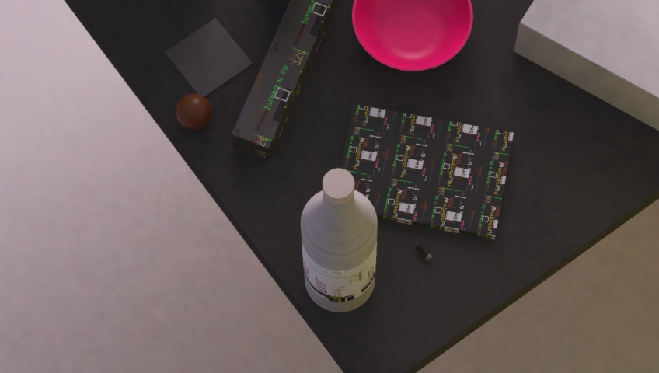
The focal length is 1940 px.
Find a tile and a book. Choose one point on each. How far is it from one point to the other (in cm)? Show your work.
Tile: pixel (208, 58), depth ≈ 217.9 cm
Book: pixel (428, 169), depth ≈ 212.1 cm
Gap in the image plane ≈ 27.4 cm
Depth gap = 217.9 − 212.1 = 5.8 cm
Straight-line distance = √(gap in the image plane² + depth gap²) = √(27.4² + 5.8²) = 28.0 cm
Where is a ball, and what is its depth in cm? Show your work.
Pixel: (193, 111)
Edges: (176, 111), (211, 111)
Apparent size = 211 − 176 = 35 px
True size ≈ 3.9 cm
Distance from the camera = focal length × true size ÷ apparent size = 1940 × 3.9 ÷ 35 = 216.2 cm
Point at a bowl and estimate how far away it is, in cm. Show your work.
Pixel: (413, 30)
Edges: (357, 35), (468, 35)
Apparent size = 468 − 357 = 111 px
True size ≈ 12.4 cm
Distance from the camera = focal length × true size ÷ apparent size = 1940 × 12.4 ÷ 111 = 216.7 cm
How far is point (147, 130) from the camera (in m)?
2.81
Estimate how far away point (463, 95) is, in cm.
216.3
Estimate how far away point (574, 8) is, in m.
2.11
